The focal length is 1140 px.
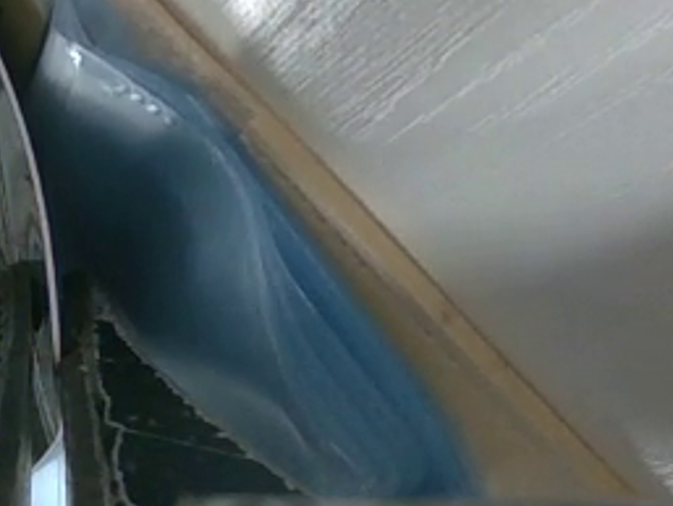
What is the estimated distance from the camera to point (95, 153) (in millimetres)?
129

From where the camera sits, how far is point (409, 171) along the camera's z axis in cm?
10.8

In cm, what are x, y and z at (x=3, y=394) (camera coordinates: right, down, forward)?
(-2.9, 1.3, 9.7)

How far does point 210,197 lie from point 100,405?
33 mm

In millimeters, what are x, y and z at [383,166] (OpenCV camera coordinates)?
(4, -8, 110)

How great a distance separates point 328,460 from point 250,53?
0.144ft

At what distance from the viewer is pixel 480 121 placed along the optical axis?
3.98 inches

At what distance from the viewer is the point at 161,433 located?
9.1 centimetres

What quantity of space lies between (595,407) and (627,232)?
0.02 m

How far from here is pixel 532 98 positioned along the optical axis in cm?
9.7

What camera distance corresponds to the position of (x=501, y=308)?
0.11m

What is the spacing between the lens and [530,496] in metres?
0.12

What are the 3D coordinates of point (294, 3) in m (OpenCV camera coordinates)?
(-0.004, -0.023, 0.107)

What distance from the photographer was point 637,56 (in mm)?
90

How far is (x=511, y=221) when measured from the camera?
0.343 feet
